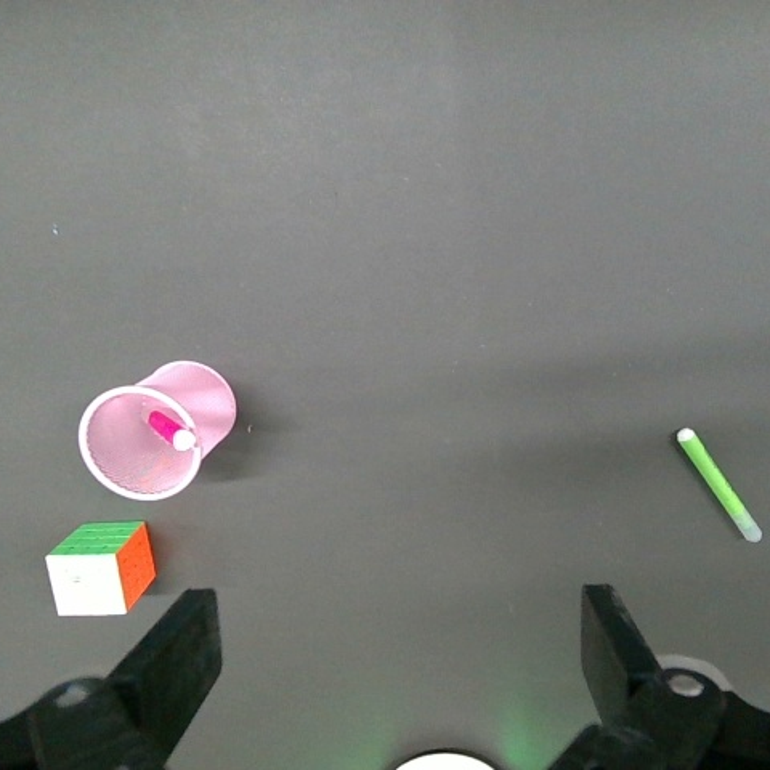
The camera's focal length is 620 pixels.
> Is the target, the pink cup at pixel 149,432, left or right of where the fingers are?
Left
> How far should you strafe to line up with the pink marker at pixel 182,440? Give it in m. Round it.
0.18 m to the left
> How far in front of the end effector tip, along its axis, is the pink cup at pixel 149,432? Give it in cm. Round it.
36 cm
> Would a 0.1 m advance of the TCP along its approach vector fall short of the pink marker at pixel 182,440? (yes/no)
Yes
